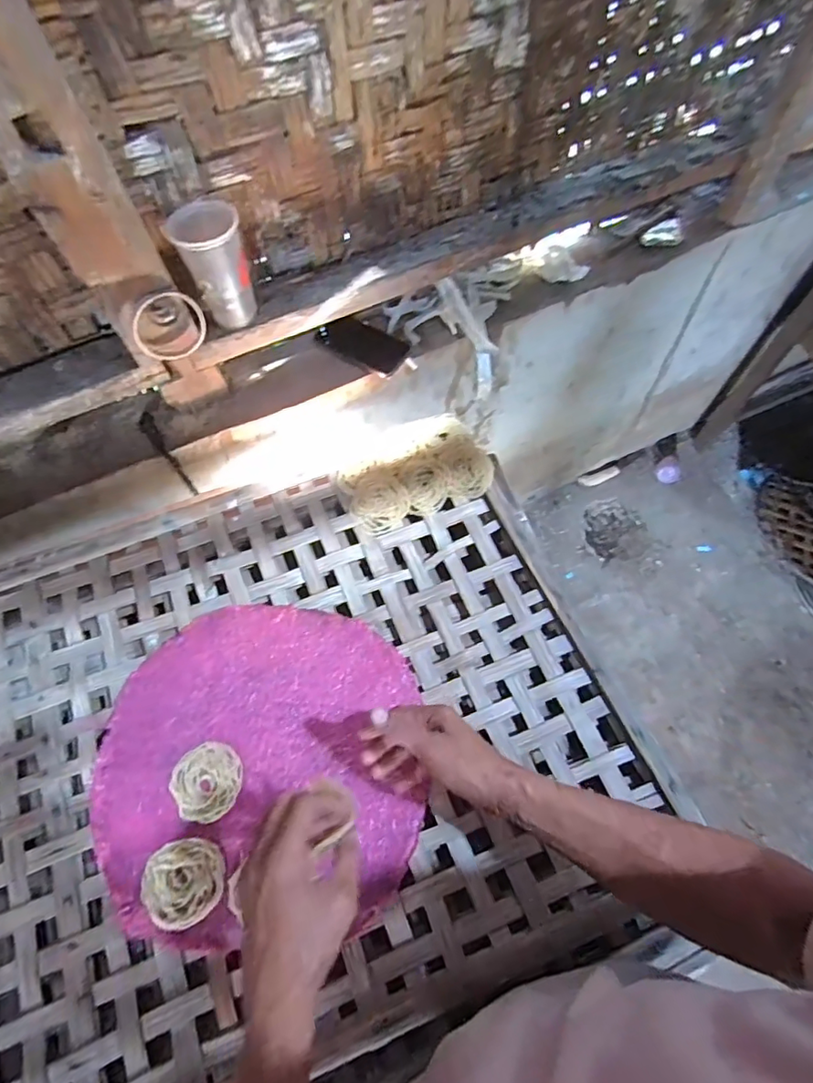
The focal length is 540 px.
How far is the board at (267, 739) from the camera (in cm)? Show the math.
Edge pixels: (238, 605), (238, 948)
Real span ~ 37.1 cm
Apparent span = 948 - 605 = 343 px
Depth = focal length * real span / apparent span = 540 * 37.1 / 343 = 58.4 cm
